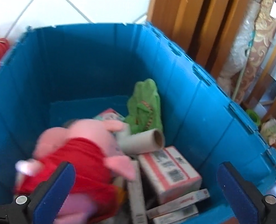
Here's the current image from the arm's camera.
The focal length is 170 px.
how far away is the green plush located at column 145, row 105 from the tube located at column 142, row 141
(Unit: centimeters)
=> 18.4
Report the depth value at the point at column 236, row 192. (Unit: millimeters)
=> 75
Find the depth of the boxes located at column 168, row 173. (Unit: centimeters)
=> 29.6
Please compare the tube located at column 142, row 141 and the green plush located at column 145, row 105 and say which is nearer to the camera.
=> tube
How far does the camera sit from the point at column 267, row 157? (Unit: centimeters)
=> 19.4
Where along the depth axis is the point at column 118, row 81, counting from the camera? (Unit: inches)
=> 26.0
